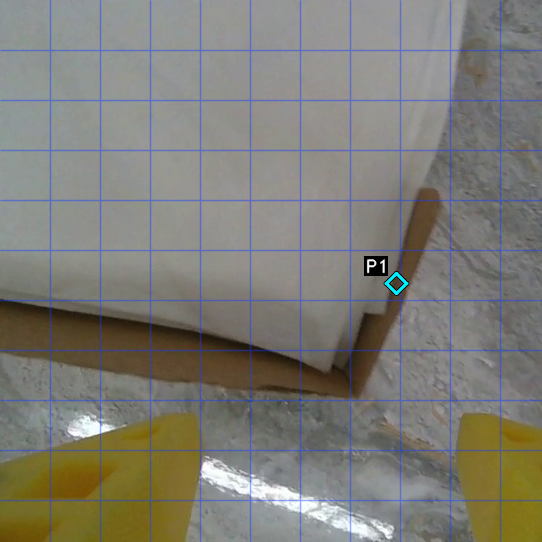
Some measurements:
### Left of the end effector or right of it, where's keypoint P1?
right

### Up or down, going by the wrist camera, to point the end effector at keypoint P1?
up

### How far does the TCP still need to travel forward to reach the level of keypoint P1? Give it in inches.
1.6

